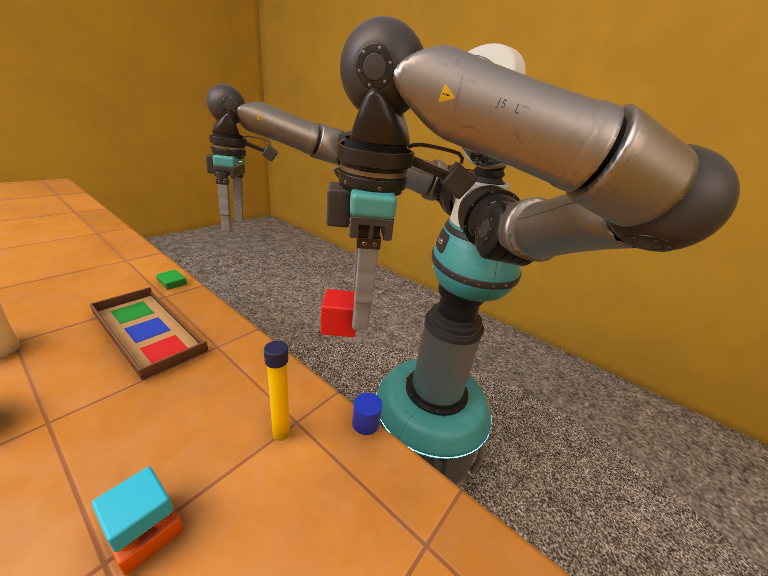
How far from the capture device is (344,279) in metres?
2.41

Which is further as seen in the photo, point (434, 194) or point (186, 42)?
point (186, 42)

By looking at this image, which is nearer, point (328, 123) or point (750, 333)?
point (750, 333)

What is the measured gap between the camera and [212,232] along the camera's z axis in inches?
113.79

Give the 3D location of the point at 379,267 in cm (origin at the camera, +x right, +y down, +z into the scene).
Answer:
(-3.6, -16.4, 264.8)

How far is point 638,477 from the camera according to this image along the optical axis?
128.1cm

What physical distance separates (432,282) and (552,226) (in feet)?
6.55

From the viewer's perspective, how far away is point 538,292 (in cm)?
192.9

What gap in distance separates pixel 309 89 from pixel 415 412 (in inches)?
101.57

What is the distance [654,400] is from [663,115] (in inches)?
52.42

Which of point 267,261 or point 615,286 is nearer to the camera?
point 615,286

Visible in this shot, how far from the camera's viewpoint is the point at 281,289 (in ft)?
7.20

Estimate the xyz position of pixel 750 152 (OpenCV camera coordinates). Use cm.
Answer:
(138.8, -51.3, 125.0)

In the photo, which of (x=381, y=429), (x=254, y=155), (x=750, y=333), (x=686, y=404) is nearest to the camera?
(x=381, y=429)

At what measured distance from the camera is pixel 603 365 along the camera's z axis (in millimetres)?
1828

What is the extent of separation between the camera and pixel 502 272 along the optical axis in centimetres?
70.2

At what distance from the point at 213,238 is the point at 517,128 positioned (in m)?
2.98

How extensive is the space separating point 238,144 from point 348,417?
0.55 metres

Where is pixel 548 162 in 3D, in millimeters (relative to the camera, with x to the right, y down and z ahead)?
(126, -96, 252)

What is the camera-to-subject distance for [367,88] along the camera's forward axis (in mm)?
248

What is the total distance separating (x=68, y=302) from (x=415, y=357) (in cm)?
139.7

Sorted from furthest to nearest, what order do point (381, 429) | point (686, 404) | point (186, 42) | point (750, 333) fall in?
point (186, 42) > point (686, 404) > point (750, 333) > point (381, 429)

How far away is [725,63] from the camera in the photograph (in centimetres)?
122.0
